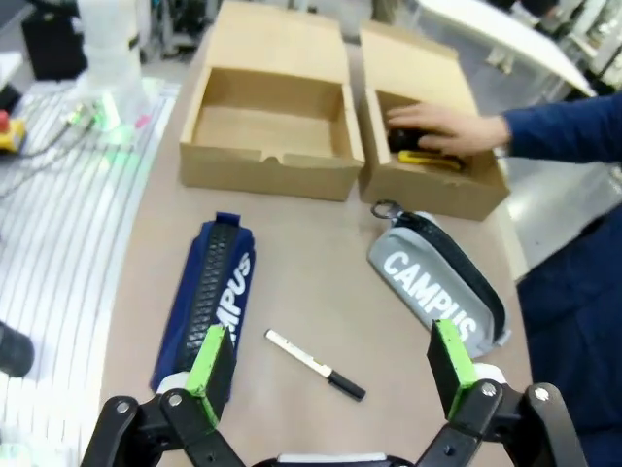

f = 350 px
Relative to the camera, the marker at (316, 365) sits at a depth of 15.5 inches.
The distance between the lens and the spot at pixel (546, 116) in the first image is 18.3 inches.
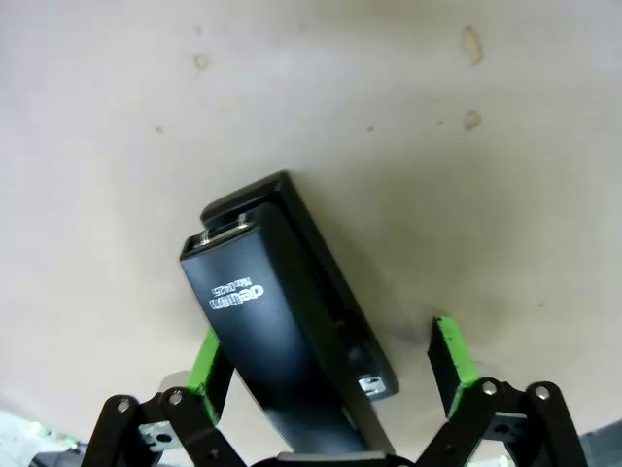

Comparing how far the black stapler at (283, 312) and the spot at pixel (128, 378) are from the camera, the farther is the spot at pixel (128, 378).
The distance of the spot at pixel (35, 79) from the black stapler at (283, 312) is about 5.0 inches.
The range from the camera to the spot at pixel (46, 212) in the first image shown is 21.4 inches.
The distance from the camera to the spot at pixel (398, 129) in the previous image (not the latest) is 23.6 inches.
